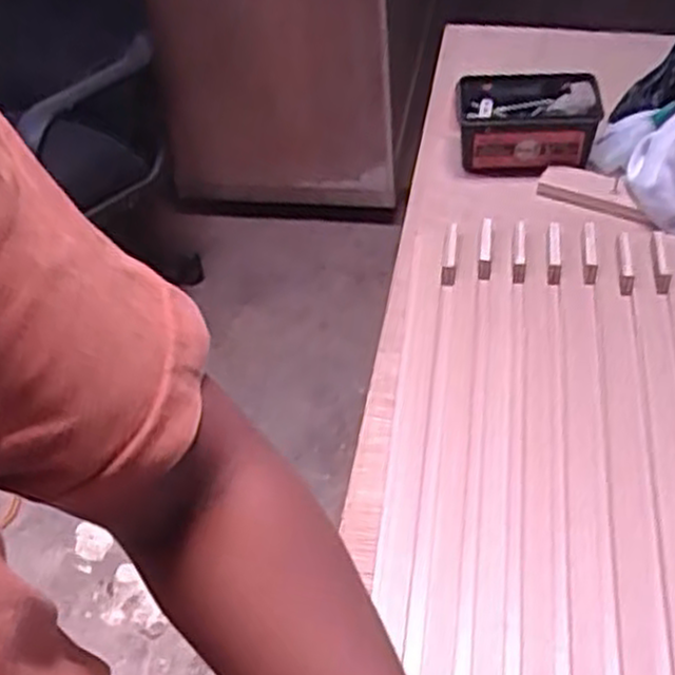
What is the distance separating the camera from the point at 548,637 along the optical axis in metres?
0.486

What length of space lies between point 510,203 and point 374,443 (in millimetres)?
331

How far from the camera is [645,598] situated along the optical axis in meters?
0.493

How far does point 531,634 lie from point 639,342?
300 millimetres

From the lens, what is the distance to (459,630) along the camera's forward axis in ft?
1.641

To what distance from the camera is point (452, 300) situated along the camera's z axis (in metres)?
0.746

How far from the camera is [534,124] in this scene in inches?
34.19

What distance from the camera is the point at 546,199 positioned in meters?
0.858

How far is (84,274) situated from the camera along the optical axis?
277 millimetres

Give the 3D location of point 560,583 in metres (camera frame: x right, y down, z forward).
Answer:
(0.151, 0.166, 0.513)

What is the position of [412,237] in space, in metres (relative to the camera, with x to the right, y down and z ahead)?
(0.076, -0.088, 0.809)

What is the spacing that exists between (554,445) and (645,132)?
1.374 ft

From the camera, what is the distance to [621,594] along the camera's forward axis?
1.634 feet

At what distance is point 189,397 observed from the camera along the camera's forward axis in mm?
307

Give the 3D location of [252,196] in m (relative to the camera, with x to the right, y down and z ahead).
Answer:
(-0.217, -0.352, 2.325)
